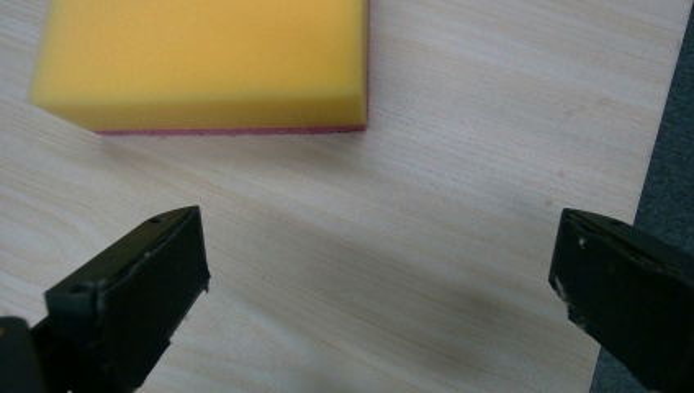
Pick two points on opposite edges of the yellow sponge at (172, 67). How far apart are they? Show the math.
Real size ≈ 10.8 cm
Edge pixels: (38, 67), (367, 67)
Apparent size = 367 − 38 = 329 px
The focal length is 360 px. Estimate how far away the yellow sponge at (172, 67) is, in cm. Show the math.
Depth = focal length × real size / apparent size = 360 × 10.8 / 329 = 11.8 cm
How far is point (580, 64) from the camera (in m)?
0.13
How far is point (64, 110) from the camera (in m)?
0.12
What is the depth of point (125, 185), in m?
0.14
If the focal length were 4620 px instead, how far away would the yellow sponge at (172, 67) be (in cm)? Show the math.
Depth = focal length × real size / apparent size = 4620 × 10.8 / 329 = 151.7 cm
